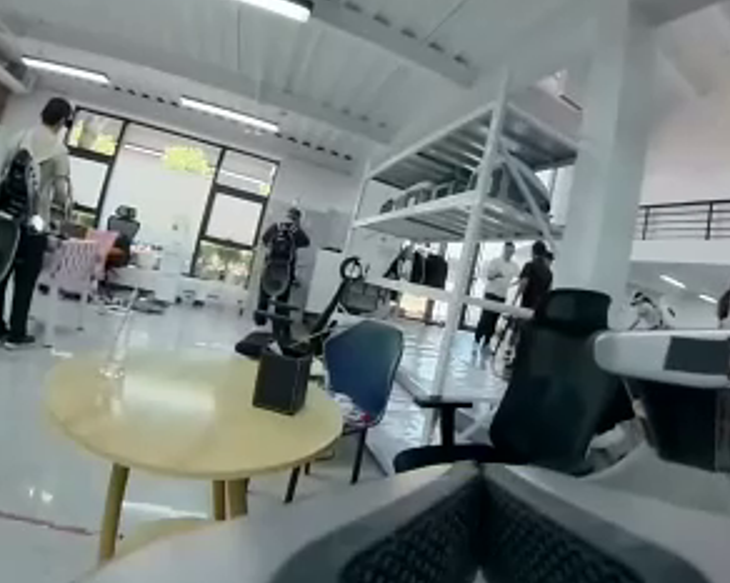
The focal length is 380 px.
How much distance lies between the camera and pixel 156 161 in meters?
5.736

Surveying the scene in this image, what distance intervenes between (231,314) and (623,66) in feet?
19.689

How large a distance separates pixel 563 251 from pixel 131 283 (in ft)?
20.912

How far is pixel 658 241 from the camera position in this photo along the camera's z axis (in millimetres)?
6257

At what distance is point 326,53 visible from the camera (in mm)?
3365

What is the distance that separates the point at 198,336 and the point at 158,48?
331.6cm

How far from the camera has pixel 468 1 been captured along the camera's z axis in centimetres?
211.4

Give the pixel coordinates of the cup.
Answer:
[121,351]

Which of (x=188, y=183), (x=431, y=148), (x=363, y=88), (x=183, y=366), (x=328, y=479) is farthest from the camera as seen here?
(x=188, y=183)

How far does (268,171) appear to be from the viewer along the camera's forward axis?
19.476ft

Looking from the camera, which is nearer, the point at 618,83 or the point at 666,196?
the point at 618,83

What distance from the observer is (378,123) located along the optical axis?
473.8cm

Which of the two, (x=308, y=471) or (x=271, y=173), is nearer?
(x=308, y=471)

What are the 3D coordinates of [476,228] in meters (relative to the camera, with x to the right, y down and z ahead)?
(0.442, -0.256, 1.466)

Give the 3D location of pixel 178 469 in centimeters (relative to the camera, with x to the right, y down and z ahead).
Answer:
(-28.4, 25.6, 53.5)

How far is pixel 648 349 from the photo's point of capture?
0.164 m

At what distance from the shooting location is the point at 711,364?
141 mm

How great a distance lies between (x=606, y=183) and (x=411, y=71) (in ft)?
8.540
